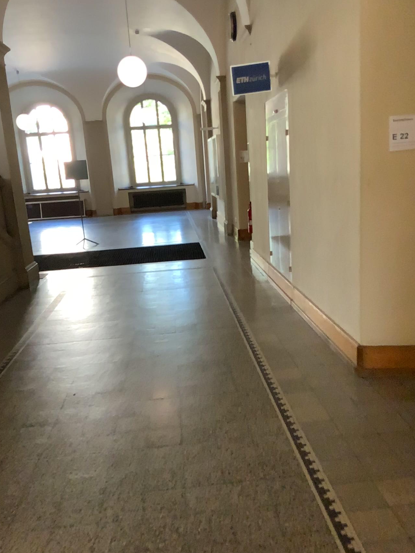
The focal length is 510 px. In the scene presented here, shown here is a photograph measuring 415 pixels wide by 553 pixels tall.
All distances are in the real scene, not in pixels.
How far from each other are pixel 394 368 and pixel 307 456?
4.18 ft

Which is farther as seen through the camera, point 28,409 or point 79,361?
point 79,361

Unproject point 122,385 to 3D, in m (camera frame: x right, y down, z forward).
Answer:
(-0.62, 0.80, 3.71)

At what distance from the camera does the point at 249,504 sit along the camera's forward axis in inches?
92.1

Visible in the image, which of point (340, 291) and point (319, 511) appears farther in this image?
point (340, 291)

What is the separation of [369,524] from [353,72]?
2.60 m

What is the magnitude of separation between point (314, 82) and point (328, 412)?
2617 mm

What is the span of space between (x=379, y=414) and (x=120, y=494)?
159 cm

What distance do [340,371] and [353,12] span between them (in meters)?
2.40

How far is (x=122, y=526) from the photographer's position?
226cm

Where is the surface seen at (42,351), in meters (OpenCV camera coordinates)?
(-1.46, 0.67, 4.52)

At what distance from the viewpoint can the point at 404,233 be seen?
343 cm

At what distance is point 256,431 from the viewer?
297cm

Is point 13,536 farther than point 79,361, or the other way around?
point 79,361

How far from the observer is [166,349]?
4.39 m

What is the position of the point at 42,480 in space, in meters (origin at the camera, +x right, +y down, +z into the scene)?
(-0.85, 1.06, 2.63)

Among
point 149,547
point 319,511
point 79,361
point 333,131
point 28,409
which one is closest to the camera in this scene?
point 149,547

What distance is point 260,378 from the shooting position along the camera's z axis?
370cm

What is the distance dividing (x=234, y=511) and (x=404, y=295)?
1.98 meters

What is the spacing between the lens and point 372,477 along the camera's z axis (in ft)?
8.11

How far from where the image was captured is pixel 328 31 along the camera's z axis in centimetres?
369

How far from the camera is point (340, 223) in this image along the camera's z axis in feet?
12.4

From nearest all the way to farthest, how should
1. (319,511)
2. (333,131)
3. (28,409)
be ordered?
(319,511) < (28,409) < (333,131)
